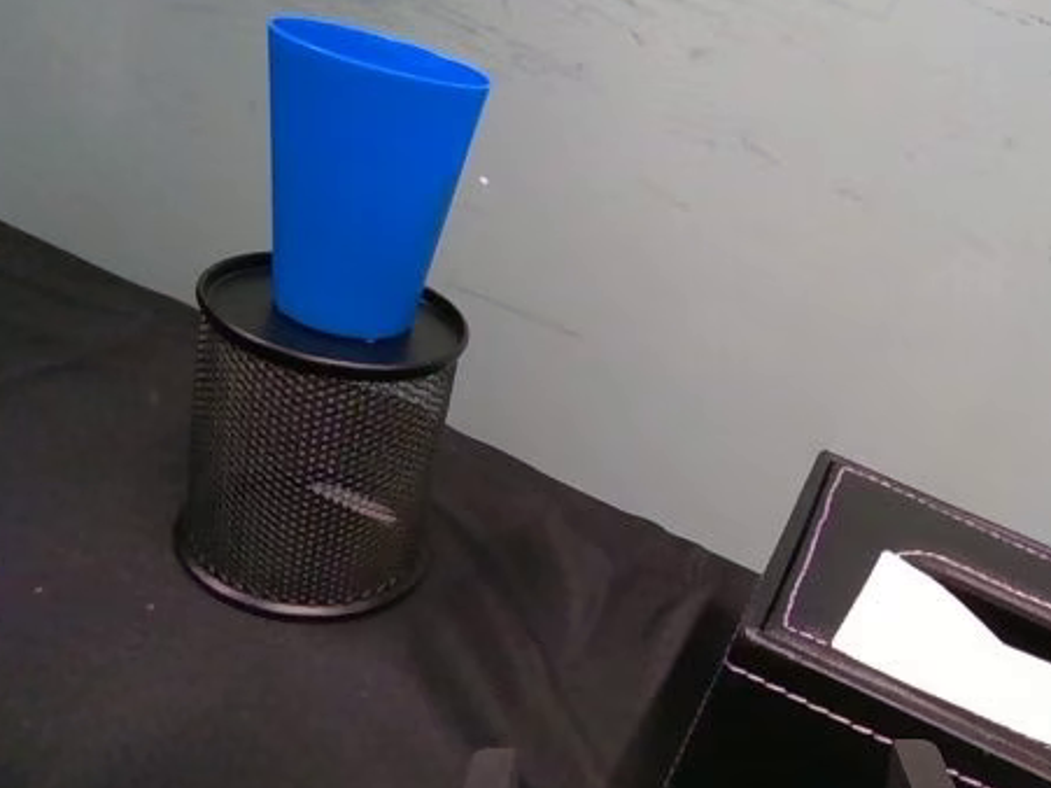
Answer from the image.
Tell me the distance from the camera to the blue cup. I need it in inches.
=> 9.6in
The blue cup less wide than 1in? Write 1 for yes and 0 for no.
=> 0
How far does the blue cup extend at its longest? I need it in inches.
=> 3.7in
